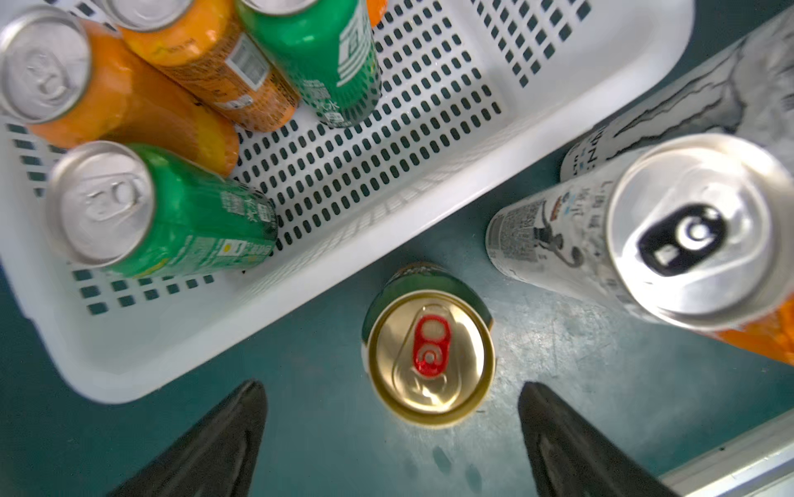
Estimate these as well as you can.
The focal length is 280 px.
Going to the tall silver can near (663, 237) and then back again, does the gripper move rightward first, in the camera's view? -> Yes.
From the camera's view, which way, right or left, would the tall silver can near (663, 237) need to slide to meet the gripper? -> Left.
